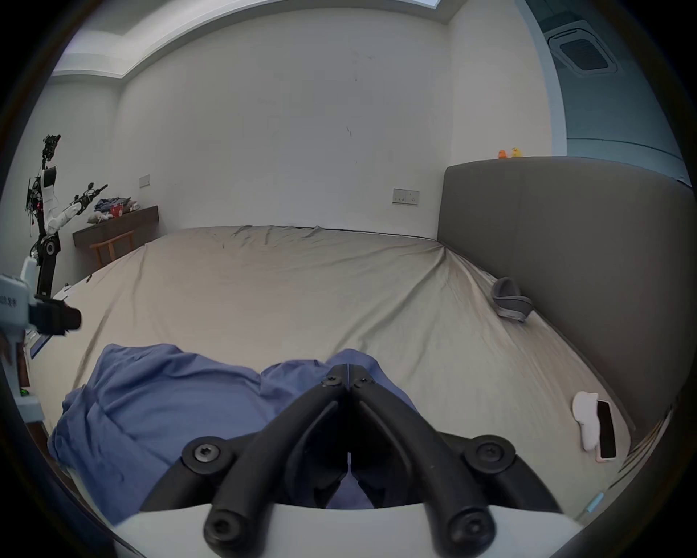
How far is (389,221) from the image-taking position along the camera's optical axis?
1.298m

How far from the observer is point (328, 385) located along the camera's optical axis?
0.084m

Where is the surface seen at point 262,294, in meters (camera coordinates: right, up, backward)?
(-0.229, -0.039, -0.516)

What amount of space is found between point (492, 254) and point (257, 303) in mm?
862

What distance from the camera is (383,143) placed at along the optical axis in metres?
1.089

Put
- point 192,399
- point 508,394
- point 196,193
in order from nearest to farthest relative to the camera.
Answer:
point 192,399, point 508,394, point 196,193

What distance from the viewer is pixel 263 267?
2.222ft

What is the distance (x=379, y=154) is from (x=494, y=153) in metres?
0.685

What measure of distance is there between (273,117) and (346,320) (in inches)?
53.19

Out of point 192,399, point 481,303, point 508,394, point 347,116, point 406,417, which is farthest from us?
point 347,116

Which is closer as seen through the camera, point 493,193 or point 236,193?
point 493,193

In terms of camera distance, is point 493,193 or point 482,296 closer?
point 482,296

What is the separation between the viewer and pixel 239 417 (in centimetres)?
20.6

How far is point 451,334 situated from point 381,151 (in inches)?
45.52

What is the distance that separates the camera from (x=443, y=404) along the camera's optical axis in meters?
0.250

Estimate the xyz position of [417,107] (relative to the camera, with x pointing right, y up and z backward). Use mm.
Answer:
(439, 1096, -968)

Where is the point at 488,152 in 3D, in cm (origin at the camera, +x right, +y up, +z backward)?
(68.2, 61.9, -72.3)

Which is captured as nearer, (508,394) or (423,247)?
(508,394)

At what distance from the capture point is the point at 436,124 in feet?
3.313

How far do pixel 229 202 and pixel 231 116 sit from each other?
0.634 m

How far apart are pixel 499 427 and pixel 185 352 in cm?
51.8

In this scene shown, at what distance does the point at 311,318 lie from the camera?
438mm

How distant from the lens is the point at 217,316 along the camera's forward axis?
1.329 feet
